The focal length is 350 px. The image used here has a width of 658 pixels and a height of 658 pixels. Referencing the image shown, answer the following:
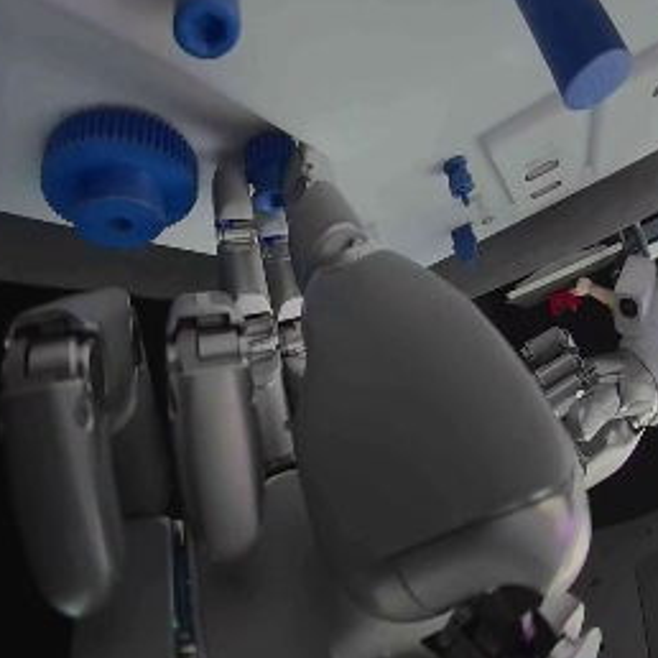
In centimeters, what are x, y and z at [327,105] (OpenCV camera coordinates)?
(-0.1, -5.6, 9.9)

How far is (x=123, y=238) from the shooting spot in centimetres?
12.0

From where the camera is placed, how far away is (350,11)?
0.224 ft

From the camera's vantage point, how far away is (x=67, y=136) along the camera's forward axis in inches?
3.38

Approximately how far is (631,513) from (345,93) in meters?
3.56

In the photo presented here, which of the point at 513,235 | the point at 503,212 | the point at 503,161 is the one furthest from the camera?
the point at 513,235

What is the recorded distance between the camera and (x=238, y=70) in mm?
77

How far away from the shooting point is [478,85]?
11.2 cm

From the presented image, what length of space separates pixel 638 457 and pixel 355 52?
134.63 inches

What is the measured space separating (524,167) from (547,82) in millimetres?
59

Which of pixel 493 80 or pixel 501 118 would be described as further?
pixel 501 118

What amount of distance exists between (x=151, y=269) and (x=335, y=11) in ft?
0.63

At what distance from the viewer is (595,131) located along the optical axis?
0.495 ft

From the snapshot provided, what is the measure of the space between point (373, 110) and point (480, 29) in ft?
0.14

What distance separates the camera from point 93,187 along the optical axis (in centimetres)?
9.7

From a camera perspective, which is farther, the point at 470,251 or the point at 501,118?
the point at 470,251

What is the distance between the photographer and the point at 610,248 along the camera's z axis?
1.27 m

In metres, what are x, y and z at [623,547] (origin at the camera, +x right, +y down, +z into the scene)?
(2.250, 1.509, 1.927)

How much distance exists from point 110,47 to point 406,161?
0.437 ft

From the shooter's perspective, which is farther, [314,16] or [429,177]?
[429,177]

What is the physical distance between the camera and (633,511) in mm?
2109

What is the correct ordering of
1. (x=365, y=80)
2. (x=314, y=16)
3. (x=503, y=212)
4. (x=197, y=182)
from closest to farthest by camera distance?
1. (x=314, y=16)
2. (x=365, y=80)
3. (x=197, y=182)
4. (x=503, y=212)

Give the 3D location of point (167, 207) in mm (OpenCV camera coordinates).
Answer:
(-66, -37, 125)
